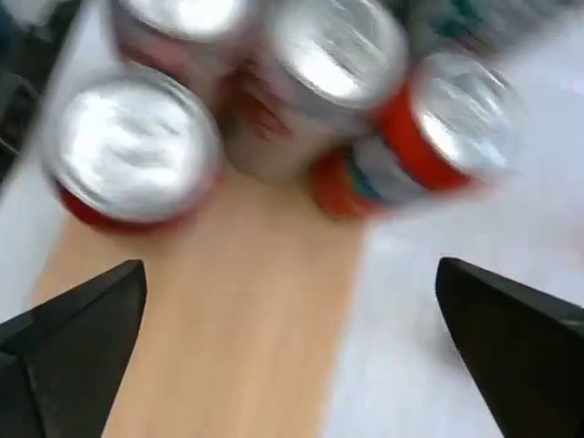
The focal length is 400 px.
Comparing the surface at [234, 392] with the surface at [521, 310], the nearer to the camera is the surface at [521, 310].
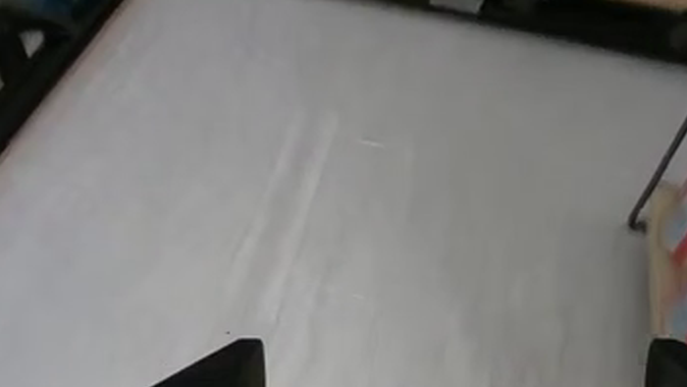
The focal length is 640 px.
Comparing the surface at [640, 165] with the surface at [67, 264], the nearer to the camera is the surface at [67, 264].
